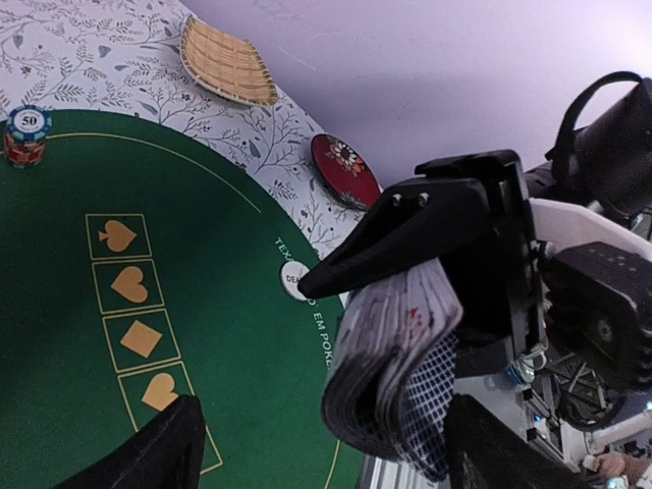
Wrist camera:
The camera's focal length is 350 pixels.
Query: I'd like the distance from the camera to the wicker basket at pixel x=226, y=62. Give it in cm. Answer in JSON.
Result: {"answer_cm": 49.9}
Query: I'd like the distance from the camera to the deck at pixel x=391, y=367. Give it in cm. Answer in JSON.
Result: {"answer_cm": 8.1}
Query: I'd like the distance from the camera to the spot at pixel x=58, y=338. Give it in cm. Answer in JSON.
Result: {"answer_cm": 18.6}
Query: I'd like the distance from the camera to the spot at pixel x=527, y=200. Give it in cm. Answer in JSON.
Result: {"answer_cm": 13.1}
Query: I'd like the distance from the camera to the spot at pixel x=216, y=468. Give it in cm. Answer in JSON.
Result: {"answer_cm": 21.6}
